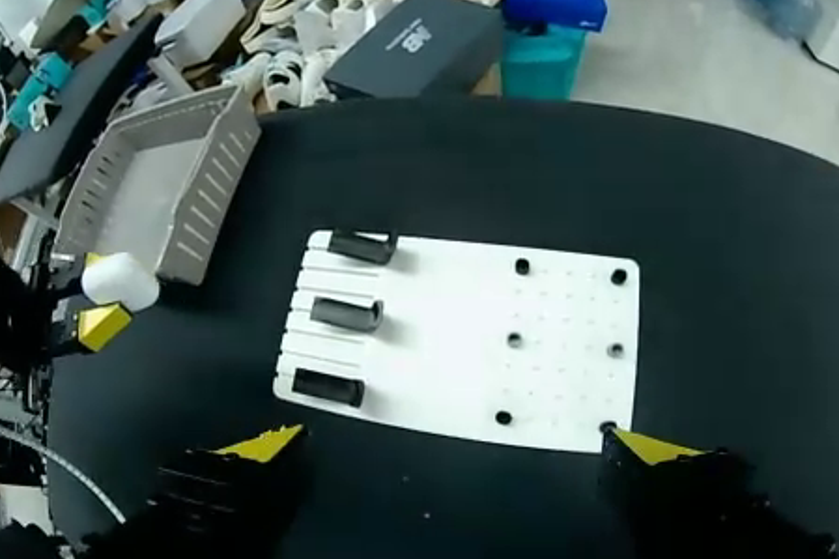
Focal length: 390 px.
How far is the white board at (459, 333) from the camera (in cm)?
31.9
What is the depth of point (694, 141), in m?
0.352
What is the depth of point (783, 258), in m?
0.298
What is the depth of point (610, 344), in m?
0.292
